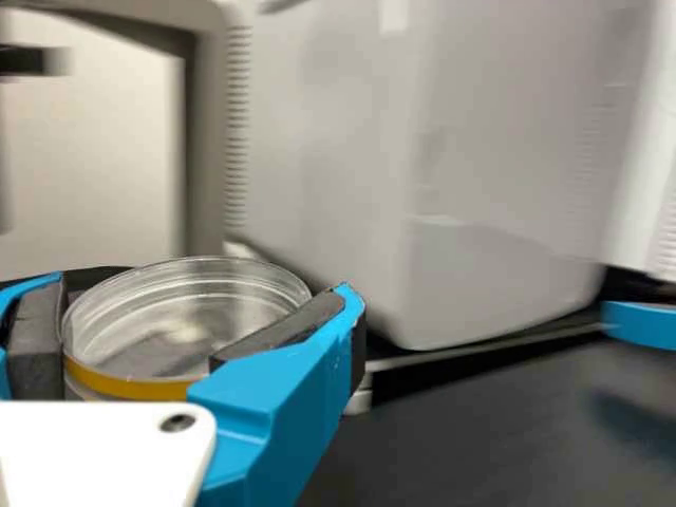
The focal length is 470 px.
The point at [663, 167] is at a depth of 47 cm.
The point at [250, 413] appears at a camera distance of 8 cm.
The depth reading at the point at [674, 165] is 46 cm.
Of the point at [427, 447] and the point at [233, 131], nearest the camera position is the point at [427, 447].
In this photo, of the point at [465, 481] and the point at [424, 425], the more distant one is the point at [424, 425].
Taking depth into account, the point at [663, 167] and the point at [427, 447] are 39 cm apart.
